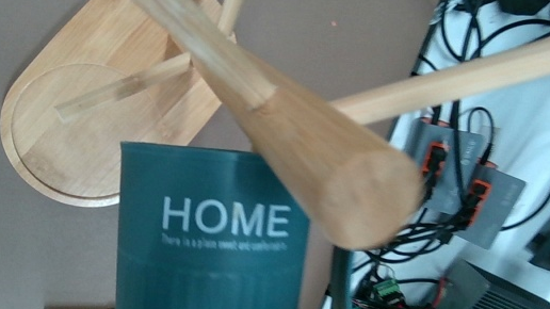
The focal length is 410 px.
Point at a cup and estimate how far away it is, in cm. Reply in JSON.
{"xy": [212, 241], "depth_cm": 13.8}
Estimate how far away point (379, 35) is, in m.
0.39
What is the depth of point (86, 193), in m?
0.37
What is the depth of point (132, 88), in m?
0.22
